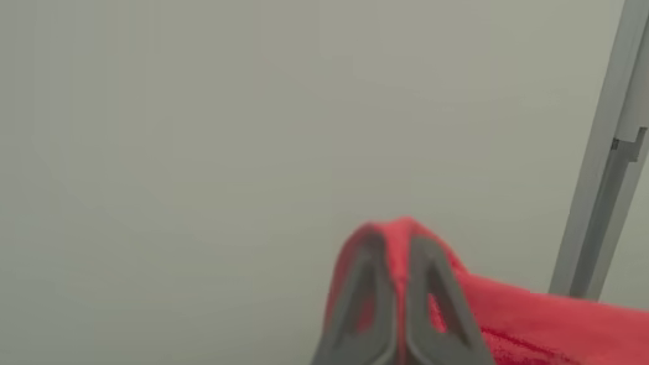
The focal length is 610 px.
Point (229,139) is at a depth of 39.0 centimeters.
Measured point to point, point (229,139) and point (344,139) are 7.2 centimeters apart.
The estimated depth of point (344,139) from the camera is 40.2 centimeters.
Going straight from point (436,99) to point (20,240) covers 27.5 centimeters.
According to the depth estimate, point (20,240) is 39.8 centimeters from the camera.
